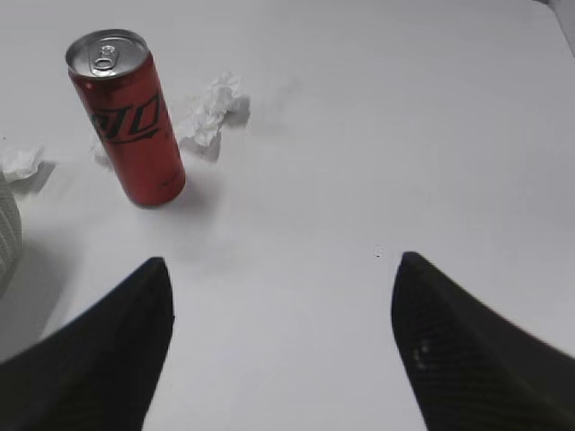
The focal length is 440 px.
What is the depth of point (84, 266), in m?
0.35
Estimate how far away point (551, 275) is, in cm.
34.9
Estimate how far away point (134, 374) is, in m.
0.09
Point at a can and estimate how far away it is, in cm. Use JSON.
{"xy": [112, 74], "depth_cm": 28.0}
